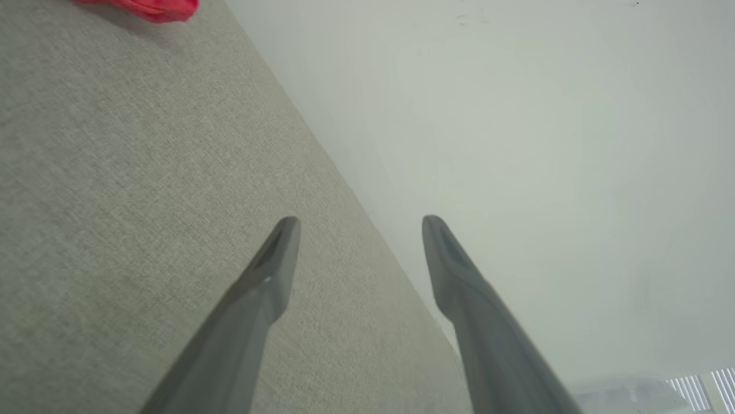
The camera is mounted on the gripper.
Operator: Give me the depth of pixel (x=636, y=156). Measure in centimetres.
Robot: 57.9 centimetres
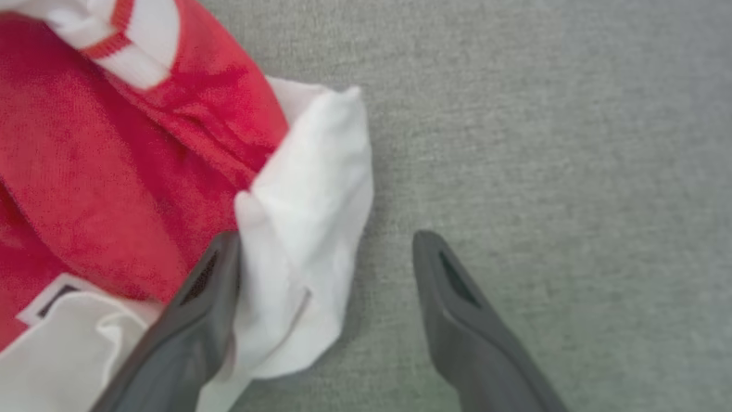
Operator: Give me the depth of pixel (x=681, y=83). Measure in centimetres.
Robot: 14.0 centimetres
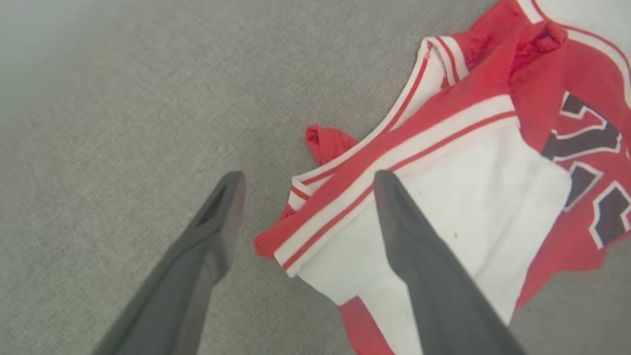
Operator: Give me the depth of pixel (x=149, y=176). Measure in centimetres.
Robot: 22.2 centimetres
